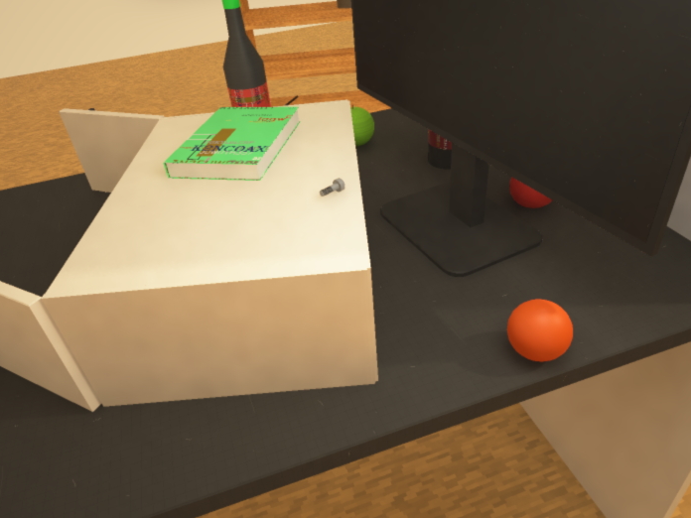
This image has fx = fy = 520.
Question: If I'm looking through this camera, how far away is the book at pixel 234,144 (cm)?
Answer: 67.6cm

Question: Looking at this photo, what's the depth of the monitor at pixel 544,86 (cm)?
Answer: 54.9cm

Question: i need the depth for the ball at pixel 540,330
(in cm)
Answer: 54.1cm

Question: How far into the scene is pixel 381,321, counting from the camera (cm)?
Answer: 65.4cm

Question: How far is pixel 287,123 from me, looking through this camera (cm)?
Answer: 72.8cm

Question: Tell me how far it is between the book at pixel 234,144 and pixel 320,239. (in cm)
Answer: 23.3cm

Question: How far back from the lens is pixel 155,506 (cm)?
Answer: 48.3cm

Question: Tell me how far into the scene pixel 280,450 sits, measured from the camera. (in cm)
Answer: 51.9cm

